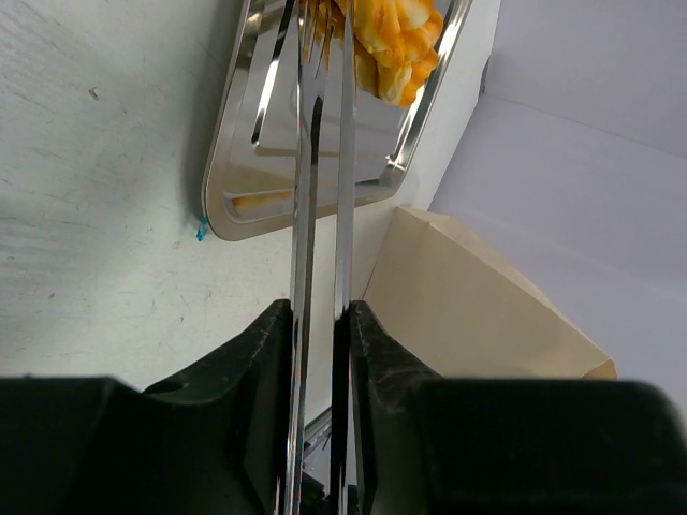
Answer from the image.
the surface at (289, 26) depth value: 192 millimeters.
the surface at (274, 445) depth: 111 millimeters.
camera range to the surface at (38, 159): 118 millimeters.
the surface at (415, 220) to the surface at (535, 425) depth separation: 509 millimeters.
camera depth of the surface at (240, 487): 76 millimeters.
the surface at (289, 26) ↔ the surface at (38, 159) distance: 126 millimeters.
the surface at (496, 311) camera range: 431 millimeters.
